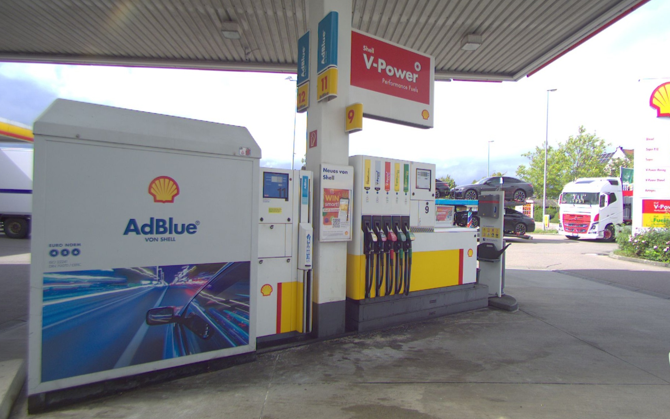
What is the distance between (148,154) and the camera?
3.09 m

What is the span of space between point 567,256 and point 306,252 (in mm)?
12895

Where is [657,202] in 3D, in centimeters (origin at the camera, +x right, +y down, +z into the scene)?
(1323, -28, 1470)

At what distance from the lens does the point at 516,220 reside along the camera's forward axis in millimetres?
20987

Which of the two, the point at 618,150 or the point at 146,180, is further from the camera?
the point at 618,150

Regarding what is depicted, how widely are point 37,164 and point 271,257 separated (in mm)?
2079

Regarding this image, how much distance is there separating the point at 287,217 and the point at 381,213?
123 centimetres

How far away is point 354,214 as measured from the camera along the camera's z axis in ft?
14.5

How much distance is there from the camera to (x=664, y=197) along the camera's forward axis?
1461cm

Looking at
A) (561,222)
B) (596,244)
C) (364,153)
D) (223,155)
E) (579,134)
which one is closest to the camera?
(223,155)

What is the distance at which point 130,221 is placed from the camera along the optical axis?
304 centimetres

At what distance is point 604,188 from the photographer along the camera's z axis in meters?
21.9

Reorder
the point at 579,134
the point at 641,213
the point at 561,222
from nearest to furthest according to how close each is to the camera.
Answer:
1. the point at 641,213
2. the point at 561,222
3. the point at 579,134

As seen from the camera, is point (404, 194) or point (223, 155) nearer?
point (223, 155)

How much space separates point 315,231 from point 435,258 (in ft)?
6.71

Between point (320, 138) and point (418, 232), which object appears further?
point (418, 232)

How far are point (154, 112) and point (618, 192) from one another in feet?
90.1

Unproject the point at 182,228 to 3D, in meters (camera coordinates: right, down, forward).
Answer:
(-1.37, 0.17, 3.25)

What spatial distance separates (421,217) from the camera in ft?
16.4

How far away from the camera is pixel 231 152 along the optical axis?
3.45 metres

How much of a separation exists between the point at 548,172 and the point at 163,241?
6701 centimetres

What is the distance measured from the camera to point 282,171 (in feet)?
13.0

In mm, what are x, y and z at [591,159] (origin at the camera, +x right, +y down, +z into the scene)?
(39475, -7359, 55146)
